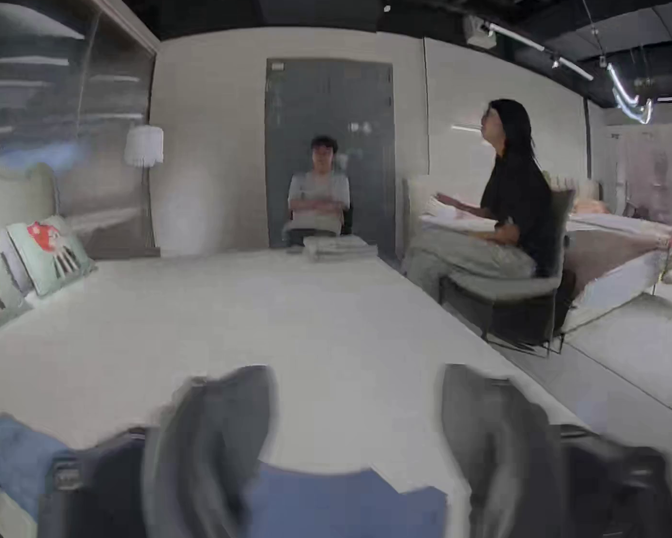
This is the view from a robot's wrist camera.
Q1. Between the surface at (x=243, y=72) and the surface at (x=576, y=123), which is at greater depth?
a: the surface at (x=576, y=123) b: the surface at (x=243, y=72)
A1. a: the surface at (x=576, y=123)

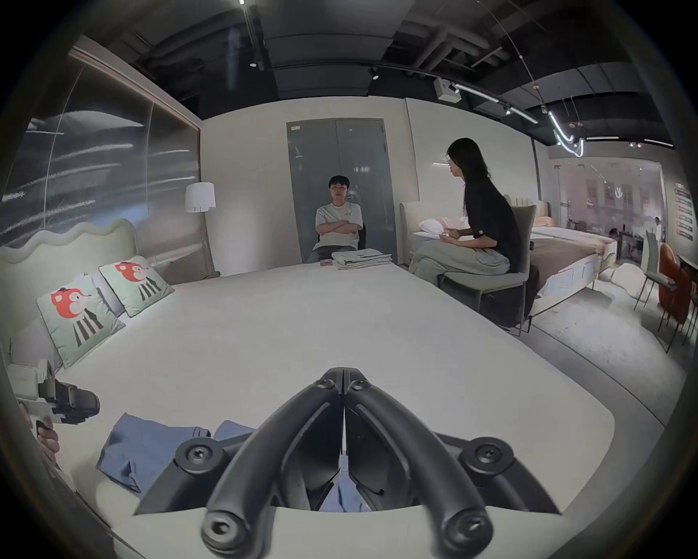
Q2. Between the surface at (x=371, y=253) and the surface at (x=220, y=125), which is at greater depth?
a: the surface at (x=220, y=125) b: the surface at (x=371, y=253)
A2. a: the surface at (x=220, y=125)

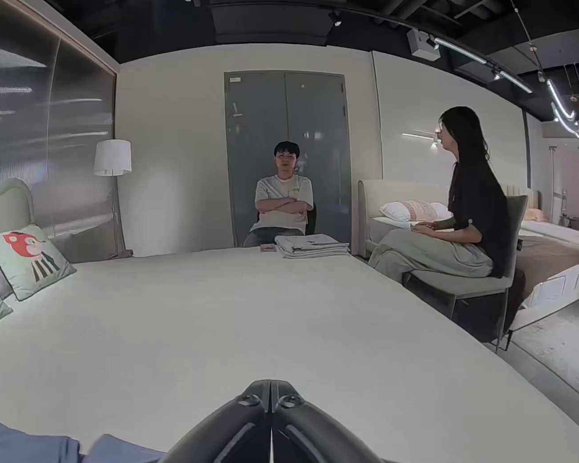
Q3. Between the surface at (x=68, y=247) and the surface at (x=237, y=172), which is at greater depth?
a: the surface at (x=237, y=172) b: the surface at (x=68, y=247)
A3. a: the surface at (x=237, y=172)

